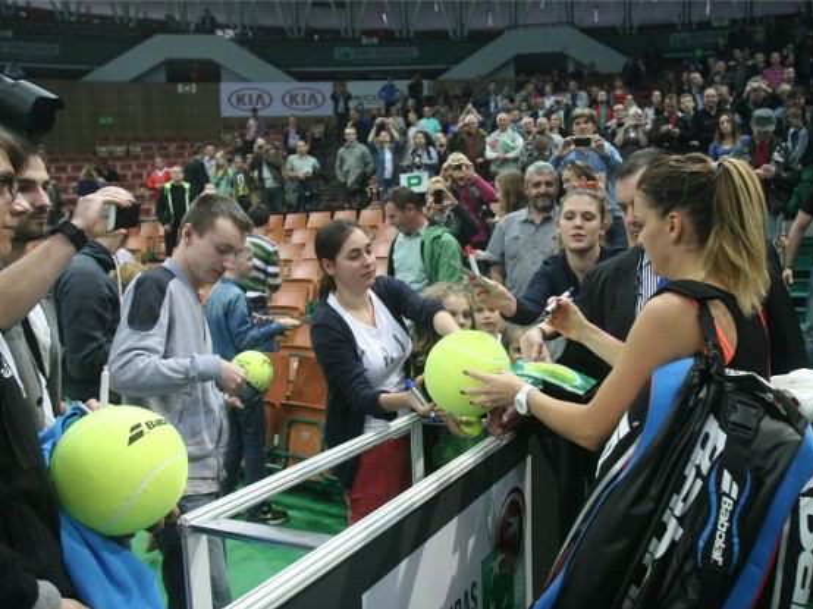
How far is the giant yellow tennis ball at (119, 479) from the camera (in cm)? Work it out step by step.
Edge pixels: (48, 467), (189, 467)
Actual size ~ 23.8 cm
Size in the image = 189 - 48 = 141 px
Focal length ~ 740 px
Depth = focal length * actual size / size in the image = 740 * 23.8 / 141 = 124.9 cm
